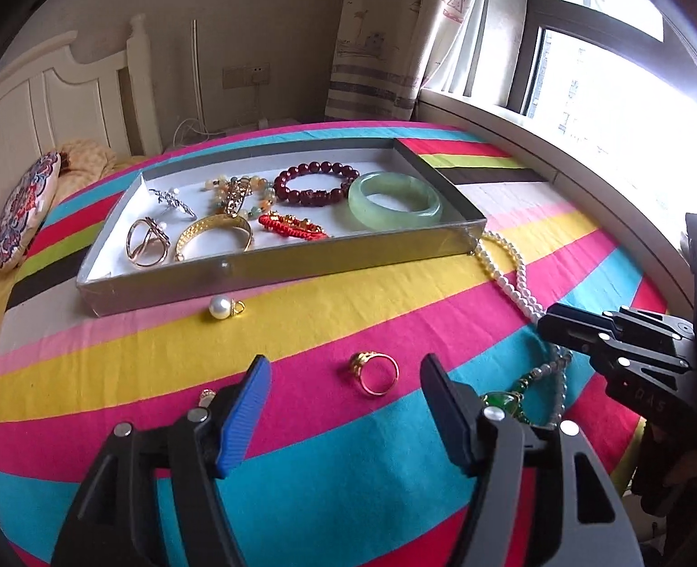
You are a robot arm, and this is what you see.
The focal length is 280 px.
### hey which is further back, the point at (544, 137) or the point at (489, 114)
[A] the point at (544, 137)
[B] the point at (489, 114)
B

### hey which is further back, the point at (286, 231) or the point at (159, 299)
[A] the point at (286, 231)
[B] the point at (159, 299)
A

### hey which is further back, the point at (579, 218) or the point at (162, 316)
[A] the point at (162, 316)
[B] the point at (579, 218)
B

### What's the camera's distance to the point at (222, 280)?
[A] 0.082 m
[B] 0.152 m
B

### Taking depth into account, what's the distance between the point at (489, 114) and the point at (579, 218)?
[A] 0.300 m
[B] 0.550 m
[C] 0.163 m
A

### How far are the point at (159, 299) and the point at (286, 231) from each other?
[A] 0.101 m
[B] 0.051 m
A

